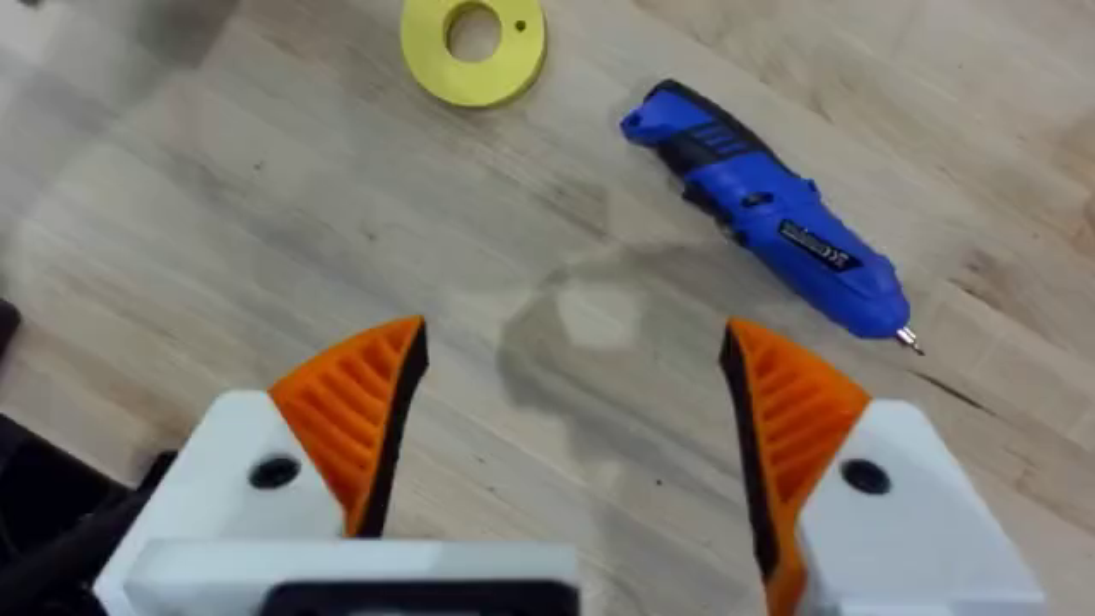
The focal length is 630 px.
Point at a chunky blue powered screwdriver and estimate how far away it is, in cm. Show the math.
Location: (762, 202)
Edge pixels: (643, 102), (908, 323)
Size in pixels = √((908 - 643)² + (323 - 102)²) = 345 px
Physical size ≈ 19.5 cm
Distance = focal length · physical size / size in pixels = 630 · 19.5 / 345 = 35.6 cm
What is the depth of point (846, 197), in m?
0.40
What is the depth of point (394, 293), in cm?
41.4
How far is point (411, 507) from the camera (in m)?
0.43
